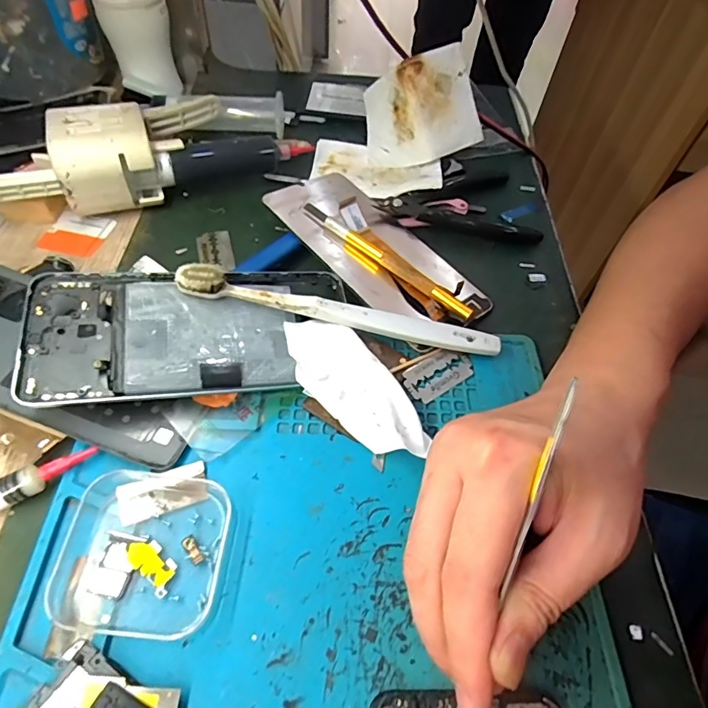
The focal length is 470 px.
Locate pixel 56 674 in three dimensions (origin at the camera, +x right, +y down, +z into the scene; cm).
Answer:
(-11.3, 12.2, 17.9)

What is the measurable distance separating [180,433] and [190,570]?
2.56 inches

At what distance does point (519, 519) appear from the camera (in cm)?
16.0

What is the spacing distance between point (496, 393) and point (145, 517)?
19.0 cm

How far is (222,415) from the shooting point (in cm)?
24.5

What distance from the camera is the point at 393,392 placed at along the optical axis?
9.68 inches

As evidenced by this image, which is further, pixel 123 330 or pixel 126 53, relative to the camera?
pixel 126 53

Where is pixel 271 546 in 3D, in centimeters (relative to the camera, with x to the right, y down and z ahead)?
(-3.7, 8.8, 21.5)

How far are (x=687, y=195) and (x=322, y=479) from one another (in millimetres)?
276

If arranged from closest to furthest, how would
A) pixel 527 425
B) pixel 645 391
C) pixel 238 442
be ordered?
1. pixel 527 425
2. pixel 645 391
3. pixel 238 442

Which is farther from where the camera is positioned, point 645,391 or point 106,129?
point 106,129

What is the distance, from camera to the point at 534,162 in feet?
1.323

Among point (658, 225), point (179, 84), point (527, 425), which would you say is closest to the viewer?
point (527, 425)

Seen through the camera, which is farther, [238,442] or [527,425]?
[238,442]

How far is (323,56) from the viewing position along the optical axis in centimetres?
208.8

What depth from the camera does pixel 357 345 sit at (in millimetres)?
262

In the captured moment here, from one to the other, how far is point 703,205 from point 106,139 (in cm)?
36.1

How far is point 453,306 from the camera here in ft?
0.940

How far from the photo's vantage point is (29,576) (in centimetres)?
19.9

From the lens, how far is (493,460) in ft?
0.551

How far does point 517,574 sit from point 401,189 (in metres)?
0.267

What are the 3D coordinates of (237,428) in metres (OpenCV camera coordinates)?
(-0.060, 0.038, 0.242)

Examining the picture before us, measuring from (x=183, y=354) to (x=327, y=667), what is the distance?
0.157 metres
